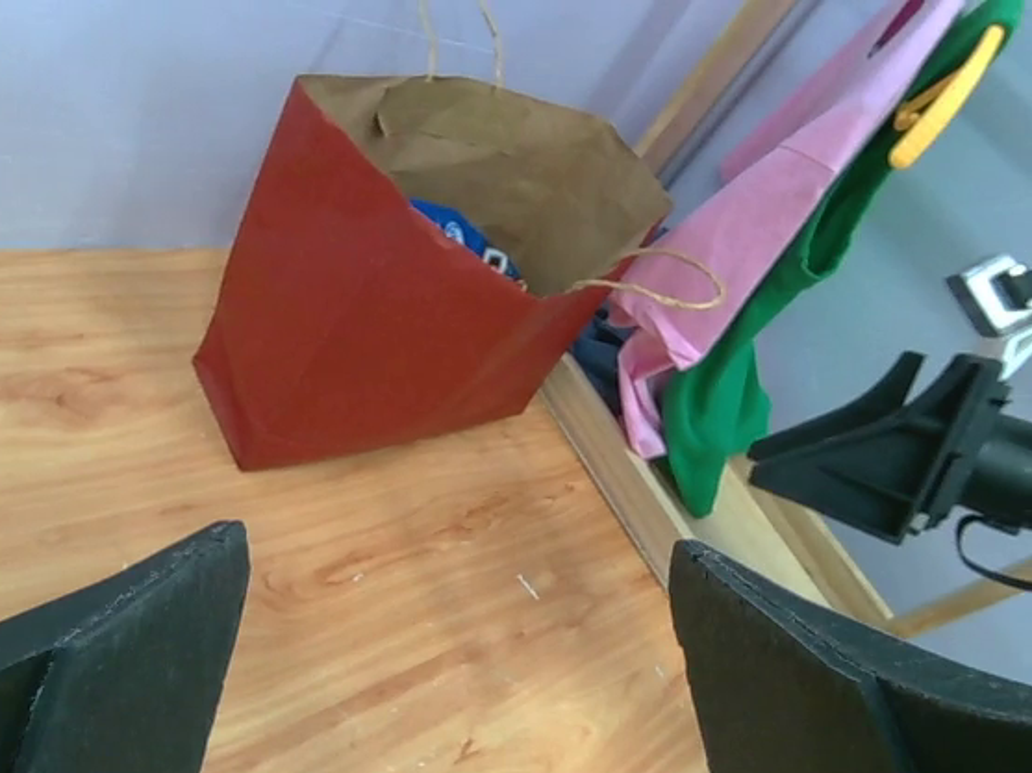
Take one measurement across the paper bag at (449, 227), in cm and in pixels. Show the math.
Actual span: about 29.4 cm
Edge pixels: (376, 448), (497, 87)
Apparent span = sqrt((497 - 376)^2 + (448 - 87)^2) = 381 px
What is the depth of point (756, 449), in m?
0.486
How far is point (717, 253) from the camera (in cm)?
55.0
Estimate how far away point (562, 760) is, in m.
0.546
